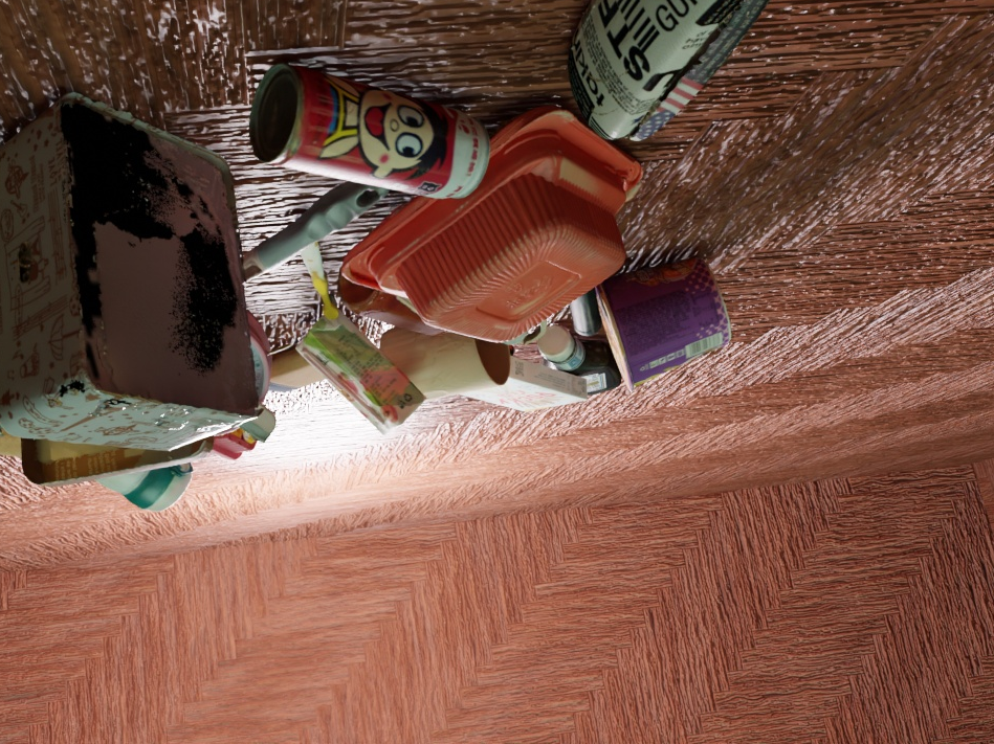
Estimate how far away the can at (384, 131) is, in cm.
54.1
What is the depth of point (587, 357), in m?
1.069
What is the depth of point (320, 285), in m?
0.772
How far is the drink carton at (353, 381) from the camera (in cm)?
89.4
